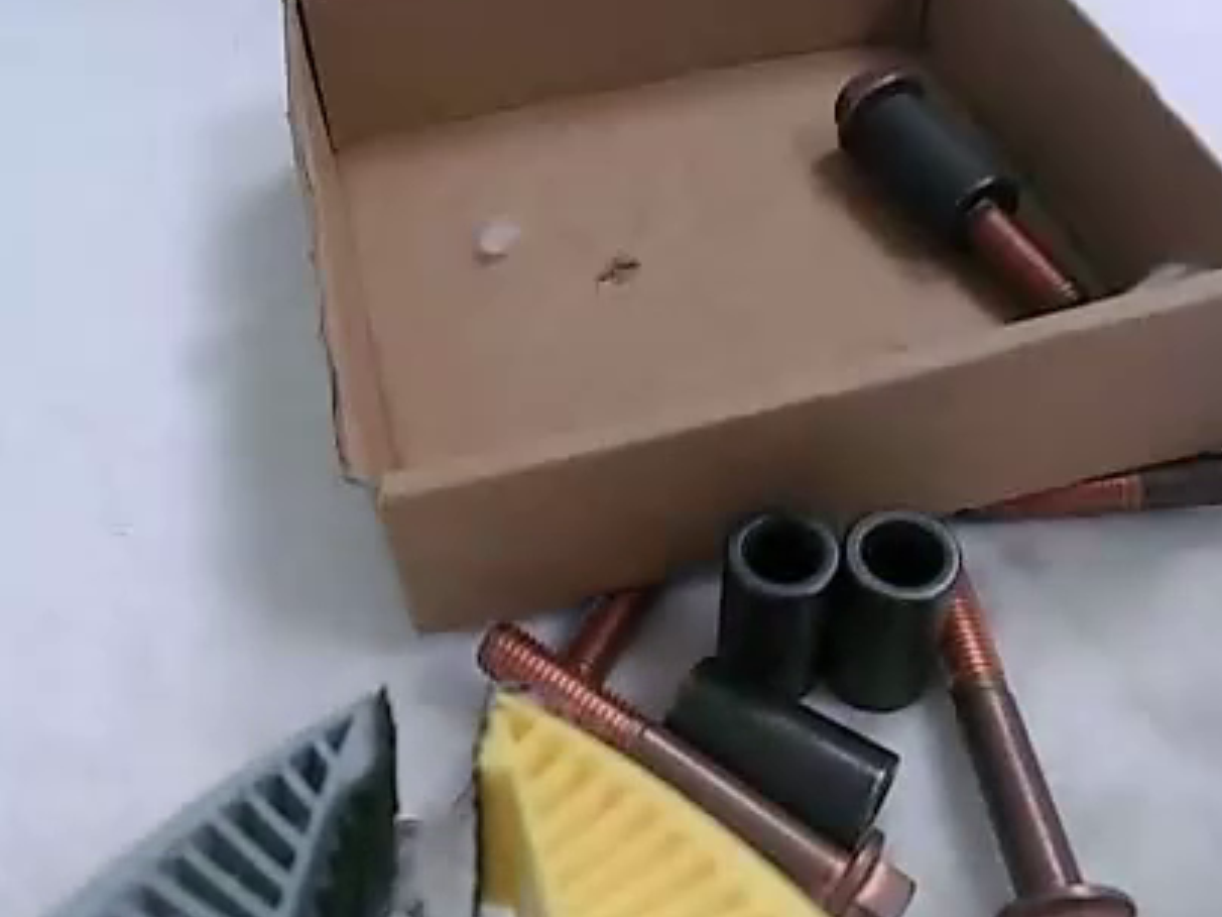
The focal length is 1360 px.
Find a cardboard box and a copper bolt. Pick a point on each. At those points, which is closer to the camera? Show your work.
Cardboard box: pixel (709, 334), depth ≈ 31.6 cm
Copper bolt: pixel (857, 885), depth ≈ 22.6 cm
Depths: 22.6 < 31.6
Closer to the camera: copper bolt
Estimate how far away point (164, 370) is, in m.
0.32
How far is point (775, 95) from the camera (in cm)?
36.9
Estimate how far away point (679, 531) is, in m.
0.26
